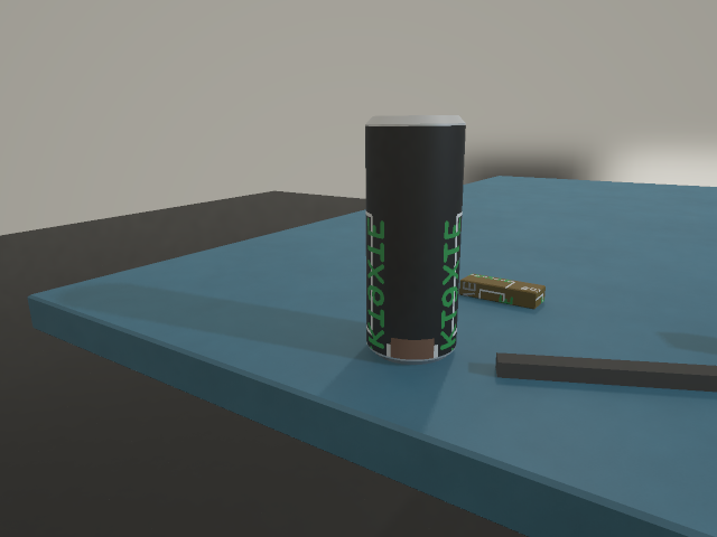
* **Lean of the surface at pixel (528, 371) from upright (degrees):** 0
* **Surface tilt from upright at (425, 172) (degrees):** 0
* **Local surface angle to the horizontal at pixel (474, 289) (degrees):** 89
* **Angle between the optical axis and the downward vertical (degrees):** 74
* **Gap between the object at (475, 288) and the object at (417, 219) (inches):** 3.2
